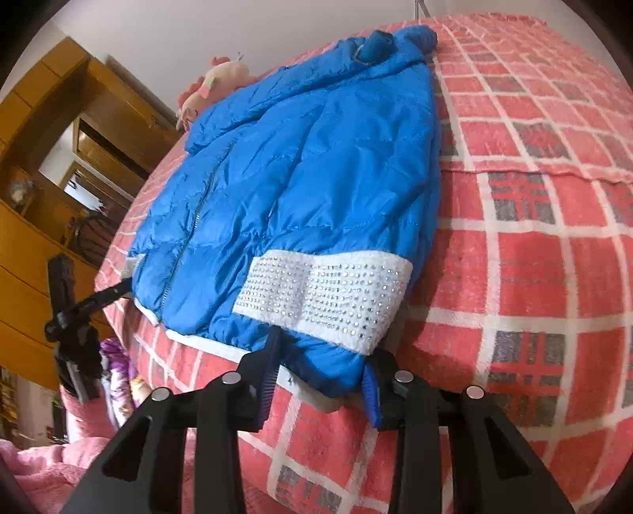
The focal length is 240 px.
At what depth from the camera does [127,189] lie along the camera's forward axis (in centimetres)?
283.6

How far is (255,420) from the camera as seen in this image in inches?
2.56

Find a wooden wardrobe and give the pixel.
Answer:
(41, 247)

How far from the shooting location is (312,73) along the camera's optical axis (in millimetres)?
242

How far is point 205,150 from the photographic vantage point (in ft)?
1.106

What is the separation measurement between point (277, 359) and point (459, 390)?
3.45 inches

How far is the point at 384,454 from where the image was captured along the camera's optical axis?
0.309ft

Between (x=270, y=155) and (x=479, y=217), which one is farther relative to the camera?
(x=270, y=155)

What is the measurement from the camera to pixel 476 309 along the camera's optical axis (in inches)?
3.94

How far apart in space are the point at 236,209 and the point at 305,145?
0.077 m

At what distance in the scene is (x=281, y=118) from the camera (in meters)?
0.232

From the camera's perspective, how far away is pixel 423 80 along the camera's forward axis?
16.3cm

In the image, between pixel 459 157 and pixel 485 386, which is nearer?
pixel 485 386

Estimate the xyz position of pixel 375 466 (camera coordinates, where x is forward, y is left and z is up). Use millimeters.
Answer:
(92, -30, -102)

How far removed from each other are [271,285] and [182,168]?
0.380 meters

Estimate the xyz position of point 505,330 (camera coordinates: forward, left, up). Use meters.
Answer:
(0.088, -0.090, -0.029)

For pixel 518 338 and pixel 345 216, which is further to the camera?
pixel 345 216

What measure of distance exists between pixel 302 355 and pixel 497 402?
100 millimetres

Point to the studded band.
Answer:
(325,297)
